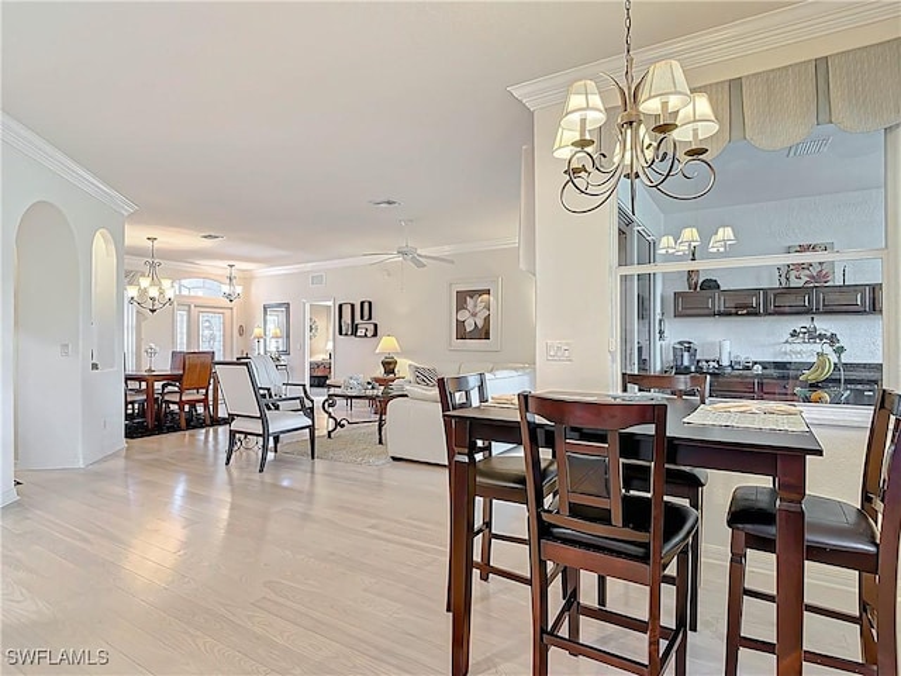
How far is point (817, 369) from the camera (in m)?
2.705
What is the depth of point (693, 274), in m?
3.012
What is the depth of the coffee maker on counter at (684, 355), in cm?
309.2
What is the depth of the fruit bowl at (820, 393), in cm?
267.7
